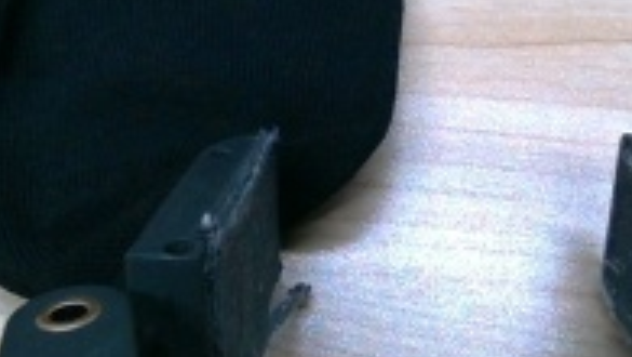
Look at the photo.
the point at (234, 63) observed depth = 127 mm
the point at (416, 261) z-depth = 107 mm
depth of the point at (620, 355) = 97 mm
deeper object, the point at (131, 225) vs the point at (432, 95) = The point at (432, 95)
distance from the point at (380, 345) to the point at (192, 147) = 41 mm
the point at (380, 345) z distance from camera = 101 mm
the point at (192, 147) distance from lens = 109 mm
